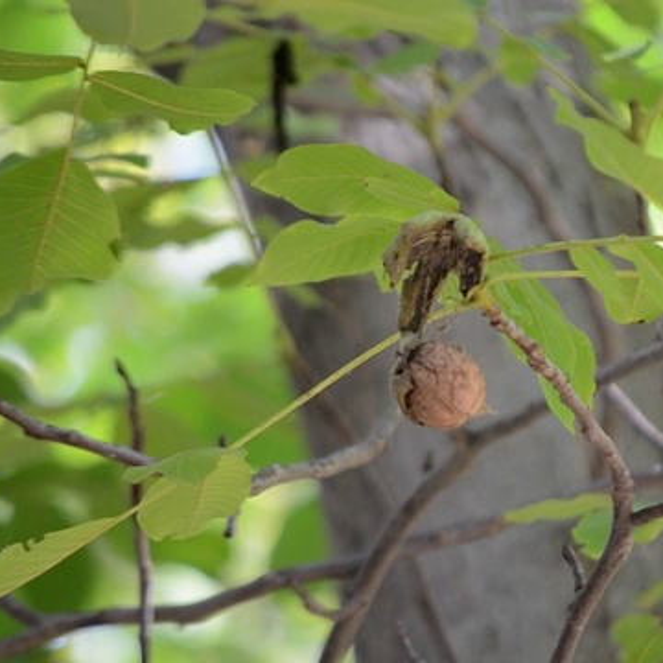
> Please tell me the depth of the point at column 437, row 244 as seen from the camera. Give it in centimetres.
70.5 centimetres
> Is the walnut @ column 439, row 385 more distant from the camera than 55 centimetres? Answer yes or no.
yes
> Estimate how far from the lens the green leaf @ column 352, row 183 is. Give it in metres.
0.782 metres
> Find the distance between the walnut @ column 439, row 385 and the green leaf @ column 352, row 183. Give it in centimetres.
8.8 centimetres
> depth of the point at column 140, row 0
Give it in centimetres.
79.5 centimetres
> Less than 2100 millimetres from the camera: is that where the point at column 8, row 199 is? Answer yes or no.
yes
